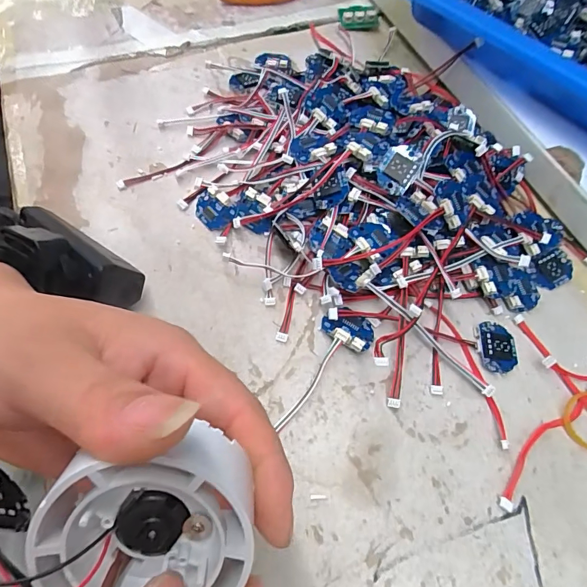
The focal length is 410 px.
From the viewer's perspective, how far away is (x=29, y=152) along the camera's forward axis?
0.274 meters

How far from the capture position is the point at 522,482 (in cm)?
19.8

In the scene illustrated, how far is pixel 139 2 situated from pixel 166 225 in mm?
256

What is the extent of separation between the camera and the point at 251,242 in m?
0.253

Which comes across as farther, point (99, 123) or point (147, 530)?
point (99, 123)

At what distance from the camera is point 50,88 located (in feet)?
0.995

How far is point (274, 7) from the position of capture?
0.379 m

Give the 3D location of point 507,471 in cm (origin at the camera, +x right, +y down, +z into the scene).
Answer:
(10.5, 8.7, 20.0)

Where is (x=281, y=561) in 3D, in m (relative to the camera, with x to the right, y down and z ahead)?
(-0.005, 0.115, 0.175)

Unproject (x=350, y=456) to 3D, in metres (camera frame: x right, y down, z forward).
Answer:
(0.028, 0.078, 0.196)

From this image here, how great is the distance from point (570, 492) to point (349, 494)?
0.109 m

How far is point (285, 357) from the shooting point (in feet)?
0.718

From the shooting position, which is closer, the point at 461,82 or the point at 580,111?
the point at 580,111

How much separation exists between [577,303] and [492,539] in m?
0.148

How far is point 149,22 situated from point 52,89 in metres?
0.116

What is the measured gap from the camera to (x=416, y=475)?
194 millimetres

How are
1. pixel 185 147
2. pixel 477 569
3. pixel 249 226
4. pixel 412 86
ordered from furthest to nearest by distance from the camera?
pixel 412 86, pixel 185 147, pixel 249 226, pixel 477 569

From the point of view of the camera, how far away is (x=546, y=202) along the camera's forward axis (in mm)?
278

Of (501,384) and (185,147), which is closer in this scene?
(501,384)

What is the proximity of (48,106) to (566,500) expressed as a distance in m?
0.398

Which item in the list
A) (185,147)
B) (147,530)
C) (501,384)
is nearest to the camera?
(147,530)

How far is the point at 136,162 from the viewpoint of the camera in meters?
0.278
